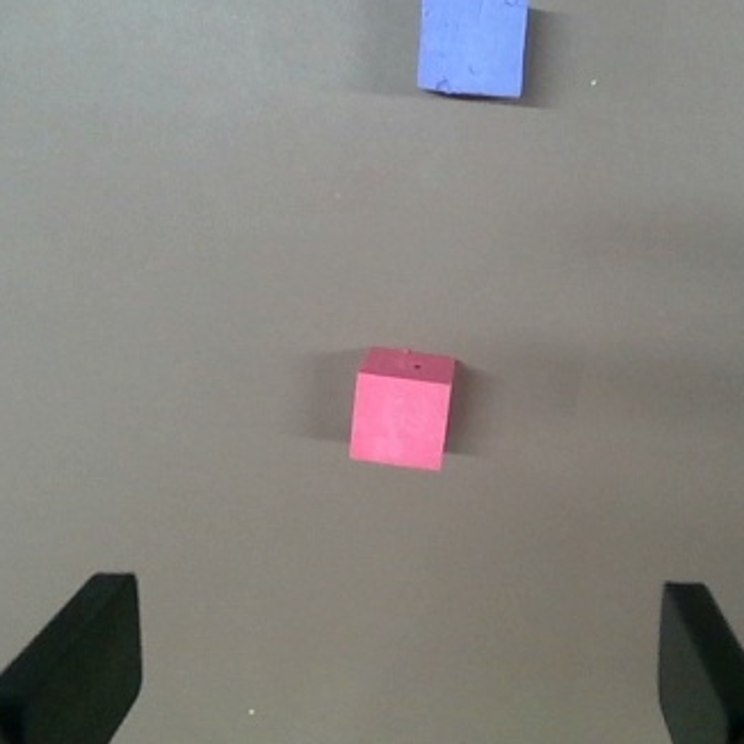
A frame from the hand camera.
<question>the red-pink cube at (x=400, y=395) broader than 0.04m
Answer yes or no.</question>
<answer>yes</answer>
